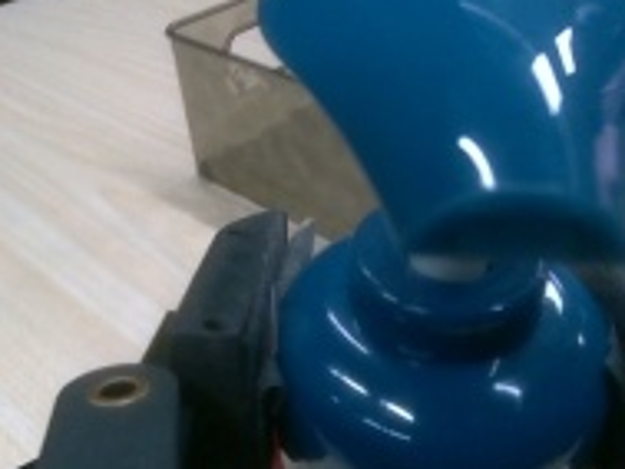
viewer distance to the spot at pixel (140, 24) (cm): 52.2
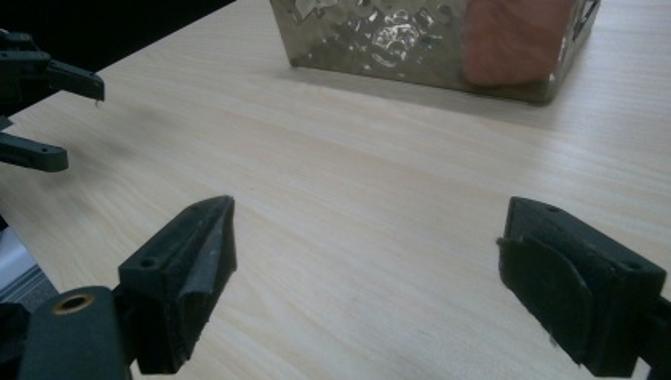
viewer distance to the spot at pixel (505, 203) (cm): 19.6
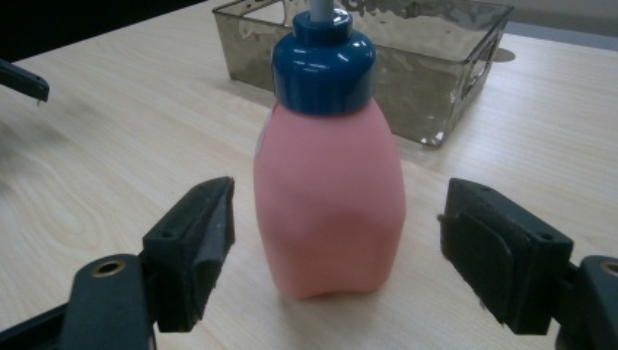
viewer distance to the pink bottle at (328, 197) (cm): 12.2
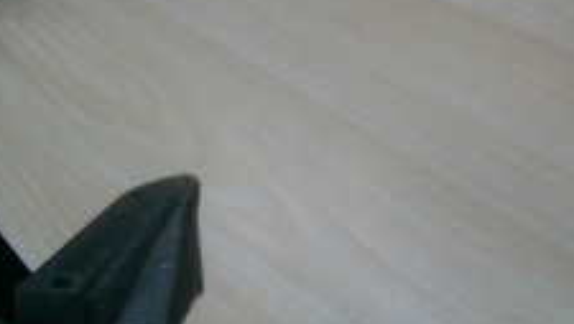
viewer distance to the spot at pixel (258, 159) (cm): 20.0
